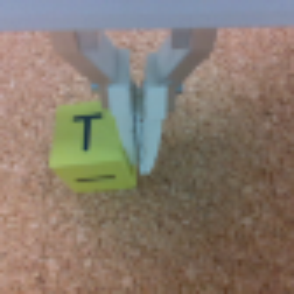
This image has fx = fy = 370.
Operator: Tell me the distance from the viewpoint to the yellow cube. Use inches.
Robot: 6.2
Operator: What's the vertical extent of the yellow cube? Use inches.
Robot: 1.7
